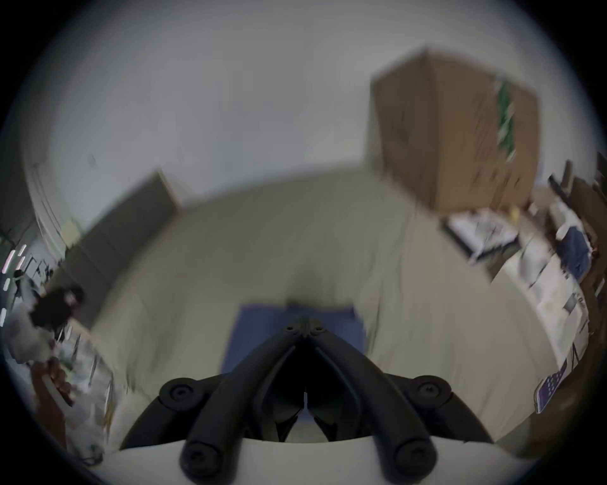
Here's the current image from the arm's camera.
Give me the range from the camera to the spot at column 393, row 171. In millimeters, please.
That's 653 millimeters.
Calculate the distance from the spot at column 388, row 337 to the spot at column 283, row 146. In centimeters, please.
approx 101.6 centimeters
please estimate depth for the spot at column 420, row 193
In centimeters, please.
Roughly 51.0 centimeters.
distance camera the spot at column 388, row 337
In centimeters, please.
It's roughly 24.7 centimeters from the lens.
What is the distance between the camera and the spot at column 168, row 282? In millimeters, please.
I'd say 491 millimeters.
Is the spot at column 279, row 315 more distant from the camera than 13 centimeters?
yes
